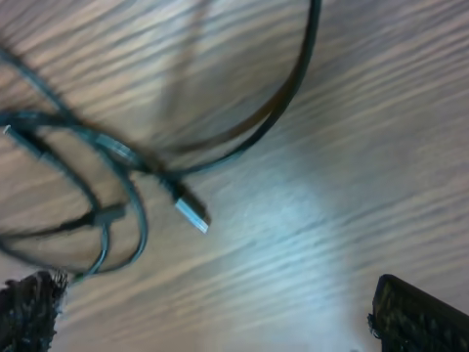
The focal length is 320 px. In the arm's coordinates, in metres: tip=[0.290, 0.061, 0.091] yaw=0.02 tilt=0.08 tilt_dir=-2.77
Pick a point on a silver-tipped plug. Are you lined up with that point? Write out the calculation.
Silver-tipped plug: pixel (192, 214)
Going straight down, the gripper lands at: (234, 158)
Offset right in the picture ≈ -0.026 m
Offset up in the picture ≈ -0.038 m
Picture right, in the arm's axes = (cos(yaw), sin(yaw)) = (cos(0.02), sin(0.02)) = (1.000, 0.020)
Picture up, in the arm's axes = (-sin(yaw), cos(yaw)) = (-0.020, 1.000)
Move = offset right * picture right + offset up * picture up = -0.026 * (1.000, 0.020) + (-0.038) * (-0.020, 1.000) = (-0.025, -0.039) m
New position = tip + move = (0.290, 0.061) + (-0.025, -0.039) = (0.265, 0.022) m
Length of the move = sqrt((-0.025)^2 + (-0.039)^2) = 0.046 m
Lined up (within 0.02 m)? 0.046 >= 0.02, so no
